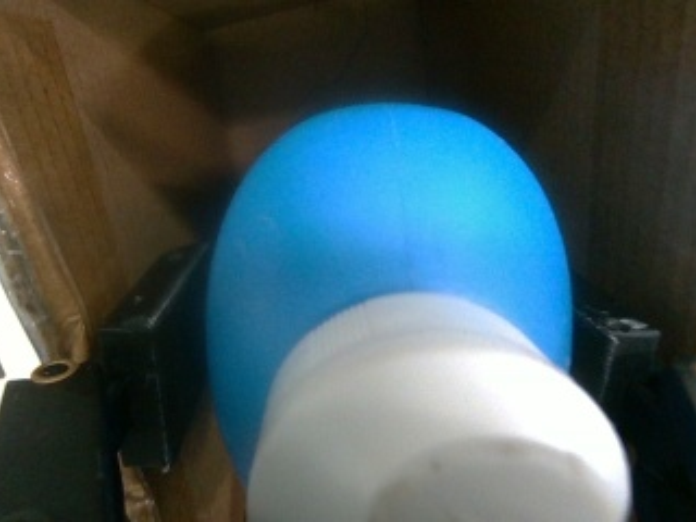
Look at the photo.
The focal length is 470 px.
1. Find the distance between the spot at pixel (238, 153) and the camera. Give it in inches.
8.6 inches
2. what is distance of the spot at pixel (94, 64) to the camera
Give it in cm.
7.6 centimetres
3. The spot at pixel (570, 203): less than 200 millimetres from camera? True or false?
True
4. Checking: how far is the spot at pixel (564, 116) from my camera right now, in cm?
9.3 centimetres
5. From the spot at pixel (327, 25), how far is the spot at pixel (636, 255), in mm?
173 millimetres
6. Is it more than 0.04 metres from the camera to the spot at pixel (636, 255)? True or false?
True
